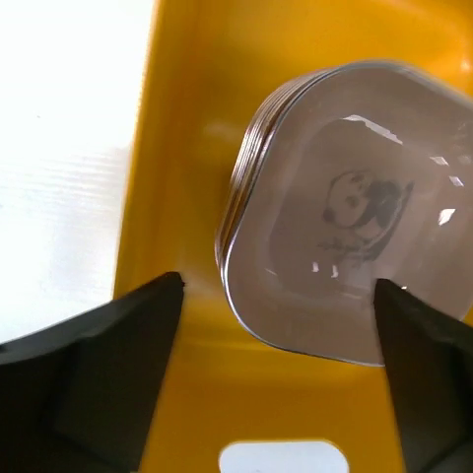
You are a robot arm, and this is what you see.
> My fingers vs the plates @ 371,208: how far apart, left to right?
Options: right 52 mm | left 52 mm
right 52 mm
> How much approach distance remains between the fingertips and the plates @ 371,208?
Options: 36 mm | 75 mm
75 mm
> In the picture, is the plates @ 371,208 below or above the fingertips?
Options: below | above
above
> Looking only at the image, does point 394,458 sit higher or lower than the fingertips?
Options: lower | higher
lower
